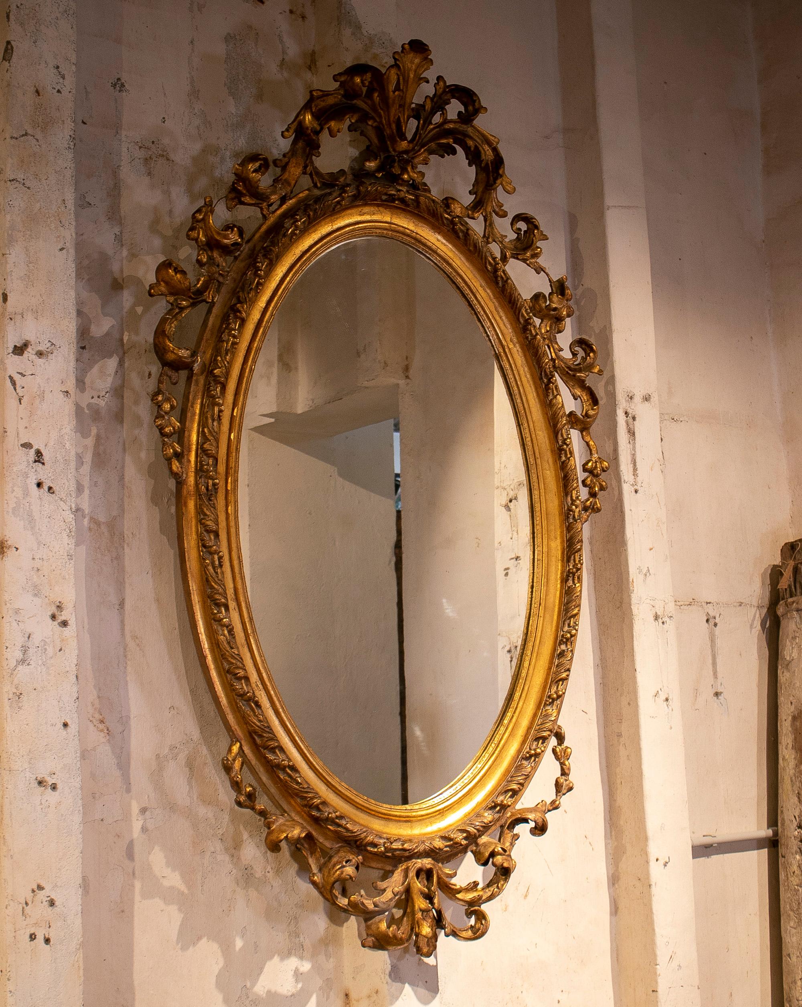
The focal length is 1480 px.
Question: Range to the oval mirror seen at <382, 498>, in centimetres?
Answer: Approximately 241.2 cm.

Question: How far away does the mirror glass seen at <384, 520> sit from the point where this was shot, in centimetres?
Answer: Approximately 241.5 cm.

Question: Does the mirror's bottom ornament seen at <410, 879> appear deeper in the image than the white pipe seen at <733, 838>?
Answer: No.

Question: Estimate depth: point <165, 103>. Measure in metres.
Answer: Approximately 2.338 m.

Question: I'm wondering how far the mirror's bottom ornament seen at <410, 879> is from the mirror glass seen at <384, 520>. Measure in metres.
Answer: Approximately 0.571 m.

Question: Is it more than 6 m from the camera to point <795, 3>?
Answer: No.

